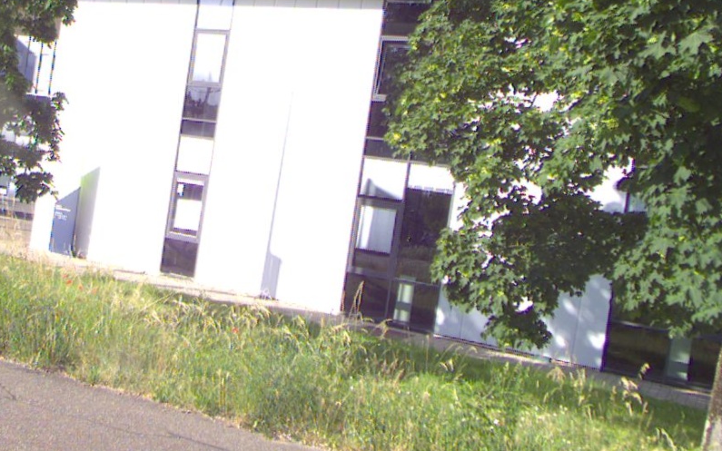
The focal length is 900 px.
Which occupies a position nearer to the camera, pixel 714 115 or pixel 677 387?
pixel 714 115

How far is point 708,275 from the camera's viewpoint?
683cm

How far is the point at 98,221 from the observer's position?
25.2 metres

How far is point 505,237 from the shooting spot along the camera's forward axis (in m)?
9.41

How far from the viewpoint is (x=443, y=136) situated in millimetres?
9260

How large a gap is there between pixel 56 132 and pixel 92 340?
27.6ft

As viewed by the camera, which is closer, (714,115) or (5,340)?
(714,115)

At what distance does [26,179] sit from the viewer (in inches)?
548

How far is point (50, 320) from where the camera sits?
8.26 meters

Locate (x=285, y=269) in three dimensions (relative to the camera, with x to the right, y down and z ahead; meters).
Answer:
(-1.98, 1.08, 23.08)

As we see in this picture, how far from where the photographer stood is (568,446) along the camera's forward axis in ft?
41.6

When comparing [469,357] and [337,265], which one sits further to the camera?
[337,265]

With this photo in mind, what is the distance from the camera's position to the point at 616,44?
553 centimetres

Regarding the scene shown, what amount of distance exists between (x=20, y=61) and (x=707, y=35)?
13.3 meters

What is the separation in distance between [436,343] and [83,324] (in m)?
12.6

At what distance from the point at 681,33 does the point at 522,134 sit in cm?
372

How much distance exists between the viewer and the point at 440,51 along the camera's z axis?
1098 cm

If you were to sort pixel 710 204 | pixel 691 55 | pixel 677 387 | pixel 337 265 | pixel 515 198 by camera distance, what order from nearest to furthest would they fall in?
pixel 691 55, pixel 710 204, pixel 515 198, pixel 677 387, pixel 337 265

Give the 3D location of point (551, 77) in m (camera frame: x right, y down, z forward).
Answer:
(1.92, -1.49, 9.89)

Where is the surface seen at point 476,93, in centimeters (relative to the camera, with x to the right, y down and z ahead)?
(118, -137, 1003)

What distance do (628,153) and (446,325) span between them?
49.1 feet

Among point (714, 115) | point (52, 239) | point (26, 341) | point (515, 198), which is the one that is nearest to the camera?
point (714, 115)

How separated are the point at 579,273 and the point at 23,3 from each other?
8.24 m
